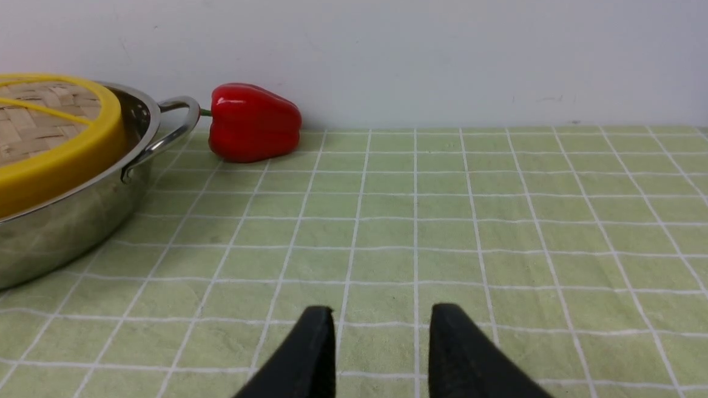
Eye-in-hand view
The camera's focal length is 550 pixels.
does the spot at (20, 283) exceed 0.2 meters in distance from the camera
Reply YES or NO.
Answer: YES
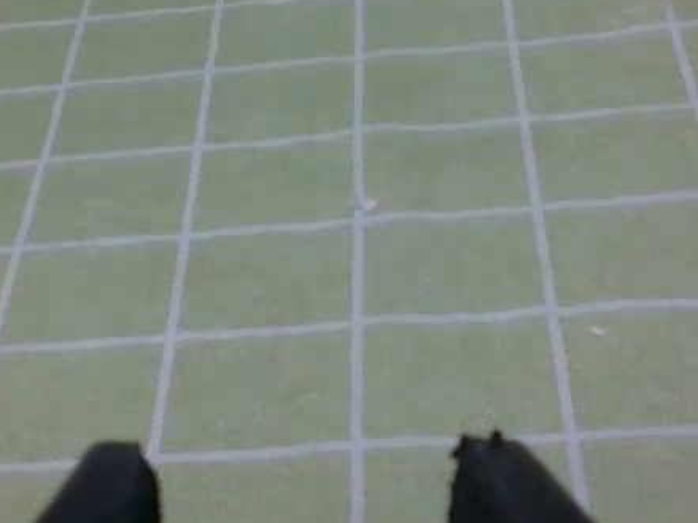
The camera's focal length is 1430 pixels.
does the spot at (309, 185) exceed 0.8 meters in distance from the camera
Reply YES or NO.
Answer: NO
